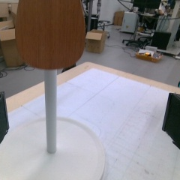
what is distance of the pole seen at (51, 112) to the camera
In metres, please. I'd estimate 0.260 metres.
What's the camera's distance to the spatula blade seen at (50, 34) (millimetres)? Approximately 174 millimetres.
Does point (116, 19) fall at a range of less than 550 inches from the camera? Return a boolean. True
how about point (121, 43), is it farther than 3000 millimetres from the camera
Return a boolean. True
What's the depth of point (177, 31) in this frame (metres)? It's 3.693 metres away.
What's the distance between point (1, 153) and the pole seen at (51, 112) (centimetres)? Around 13.6 centimetres.
